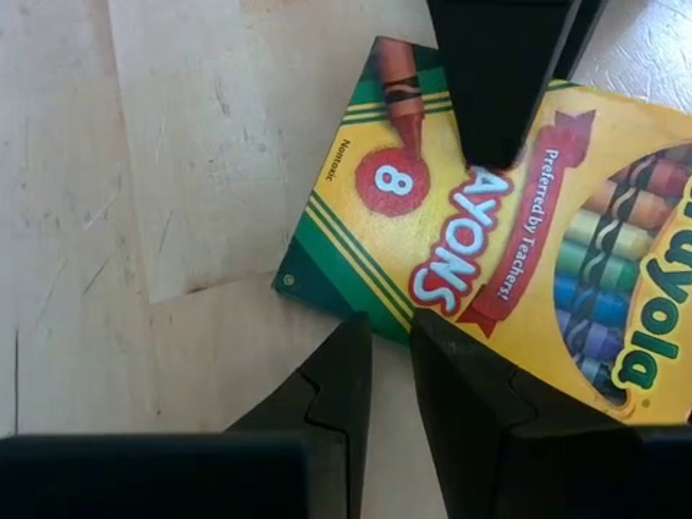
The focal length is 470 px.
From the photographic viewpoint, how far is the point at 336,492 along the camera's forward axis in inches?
1.97

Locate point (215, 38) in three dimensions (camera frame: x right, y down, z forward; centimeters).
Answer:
(-4.1, -6.9, 14.6)

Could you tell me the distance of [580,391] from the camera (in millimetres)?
93

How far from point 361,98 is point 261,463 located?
0.325ft

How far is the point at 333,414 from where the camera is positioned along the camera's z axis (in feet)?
0.20

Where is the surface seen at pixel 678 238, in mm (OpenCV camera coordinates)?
(66, -4, 91)

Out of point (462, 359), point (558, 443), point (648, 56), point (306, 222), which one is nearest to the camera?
point (558, 443)

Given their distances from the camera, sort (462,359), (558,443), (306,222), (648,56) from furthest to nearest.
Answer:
(648,56)
(306,222)
(462,359)
(558,443)

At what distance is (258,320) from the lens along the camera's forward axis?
4.50 inches

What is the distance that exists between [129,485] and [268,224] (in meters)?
0.09

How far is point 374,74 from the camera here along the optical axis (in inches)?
4.63

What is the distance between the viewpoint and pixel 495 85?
92 mm

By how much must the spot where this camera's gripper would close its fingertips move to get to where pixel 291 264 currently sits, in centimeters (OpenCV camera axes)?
(-2.5, -1.7, 0.1)

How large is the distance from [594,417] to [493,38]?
6.8 cm

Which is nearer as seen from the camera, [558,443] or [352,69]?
[558,443]

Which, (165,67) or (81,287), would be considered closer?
(81,287)

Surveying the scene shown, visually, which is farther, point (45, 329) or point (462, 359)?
point (45, 329)

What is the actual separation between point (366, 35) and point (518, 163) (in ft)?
0.23

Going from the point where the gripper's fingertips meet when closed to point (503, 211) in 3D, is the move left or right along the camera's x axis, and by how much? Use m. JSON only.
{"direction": "right", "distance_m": 0.022}

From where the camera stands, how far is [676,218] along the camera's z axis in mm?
92

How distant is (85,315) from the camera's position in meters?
0.12

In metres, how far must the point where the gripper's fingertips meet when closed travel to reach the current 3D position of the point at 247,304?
0.04

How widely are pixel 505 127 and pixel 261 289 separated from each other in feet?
0.22

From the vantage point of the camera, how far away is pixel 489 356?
81 mm

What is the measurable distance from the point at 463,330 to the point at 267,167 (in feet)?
0.23

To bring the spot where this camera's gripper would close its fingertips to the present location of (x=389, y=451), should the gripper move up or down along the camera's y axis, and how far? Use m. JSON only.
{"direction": "down", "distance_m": 0.024}

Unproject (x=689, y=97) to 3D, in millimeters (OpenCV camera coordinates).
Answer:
(101, -47, 133)
